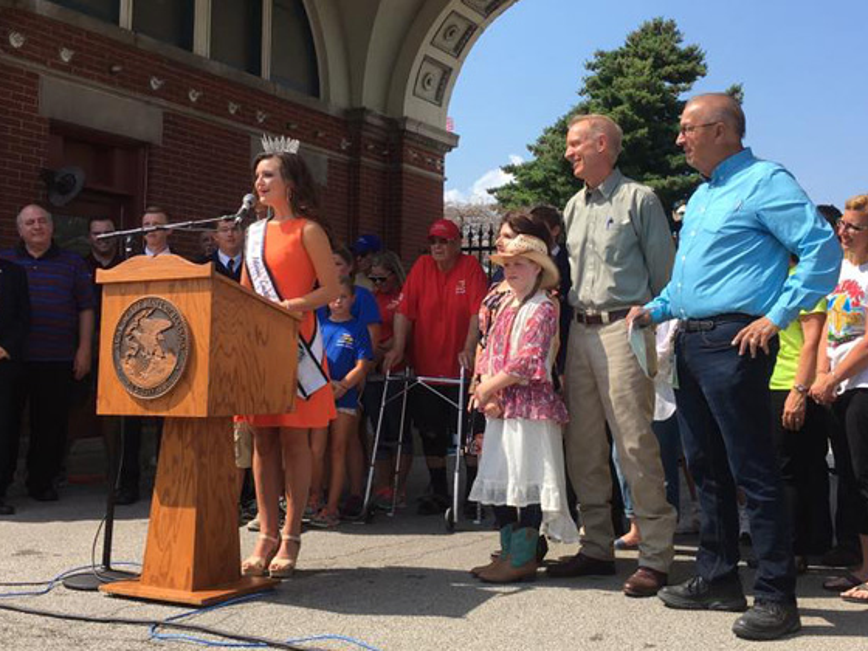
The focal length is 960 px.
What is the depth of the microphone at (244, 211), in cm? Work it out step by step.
Edge pixels: (253, 193), (238, 224)
Actual size across the view: about 15.8 cm
Size in the image = sqrt((253 - 238)^2 + (224 - 193)^2) = 34 px
Distance from the camera = focal length * actual size / size in the image = 960 * 15.8 / 34 = 446.1 cm
